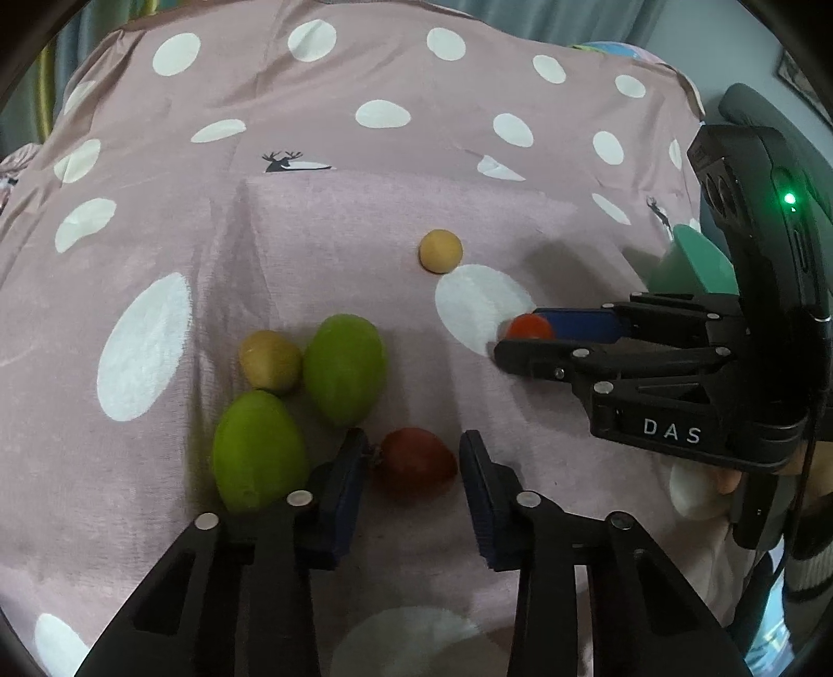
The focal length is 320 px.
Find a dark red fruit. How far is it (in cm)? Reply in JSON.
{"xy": [416, 464], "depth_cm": 10.5}
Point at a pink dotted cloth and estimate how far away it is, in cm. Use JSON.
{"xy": [364, 219], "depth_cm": 18.2}
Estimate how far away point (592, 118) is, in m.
0.388
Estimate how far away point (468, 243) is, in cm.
20.6
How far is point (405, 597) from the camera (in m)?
0.096
